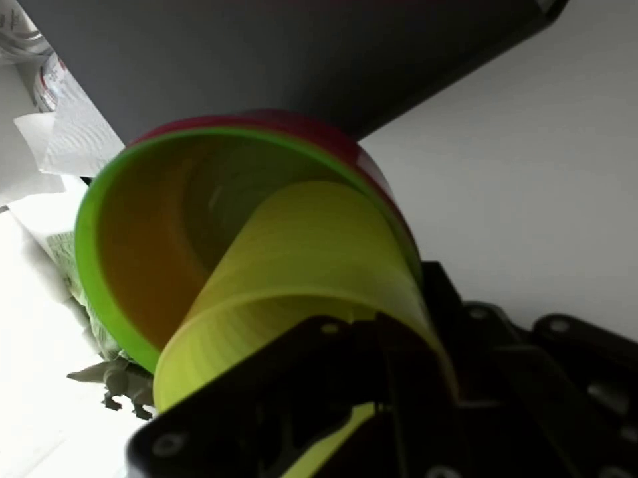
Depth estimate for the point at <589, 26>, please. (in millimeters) roughly 314 millimeters
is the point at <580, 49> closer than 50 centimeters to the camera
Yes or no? yes
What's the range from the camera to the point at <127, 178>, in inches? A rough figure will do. roughly 7 inches
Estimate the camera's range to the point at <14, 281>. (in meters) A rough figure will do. roughly 0.68 meters
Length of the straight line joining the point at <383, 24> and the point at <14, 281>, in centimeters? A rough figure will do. roughly 68 centimeters
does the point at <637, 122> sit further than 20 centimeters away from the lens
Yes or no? yes
